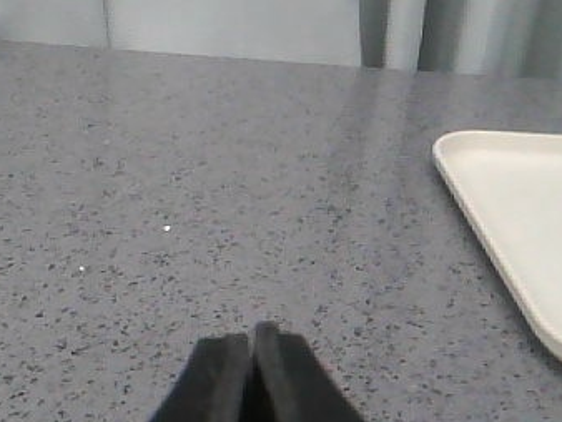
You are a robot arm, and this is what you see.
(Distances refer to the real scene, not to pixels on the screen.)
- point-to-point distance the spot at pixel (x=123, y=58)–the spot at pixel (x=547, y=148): 291 millimeters
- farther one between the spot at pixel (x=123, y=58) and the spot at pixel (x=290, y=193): the spot at pixel (x=123, y=58)
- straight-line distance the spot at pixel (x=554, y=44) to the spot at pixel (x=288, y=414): 606 millimeters
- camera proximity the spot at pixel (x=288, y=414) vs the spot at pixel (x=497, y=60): the spot at pixel (x=288, y=414)
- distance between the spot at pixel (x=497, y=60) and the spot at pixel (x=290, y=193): 304 millimeters
